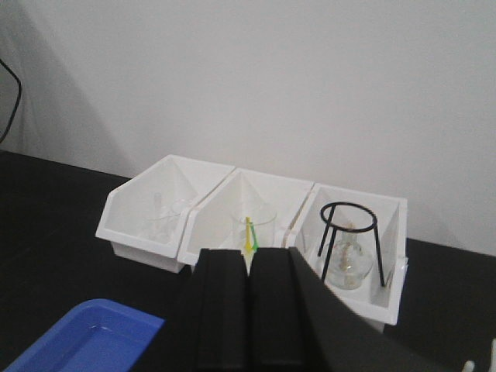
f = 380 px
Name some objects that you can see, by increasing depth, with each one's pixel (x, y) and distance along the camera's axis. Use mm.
- blue plastic tray: [99, 335]; 524 mm
- white plastic bin: [380, 305]; 537 mm
- glass flask: [349, 263]; 577 mm
- white plastic object: [209, 225]; 636 mm
- white plastic bin: [144, 218]; 715 mm
- clear beaker: [160, 228]; 727 mm

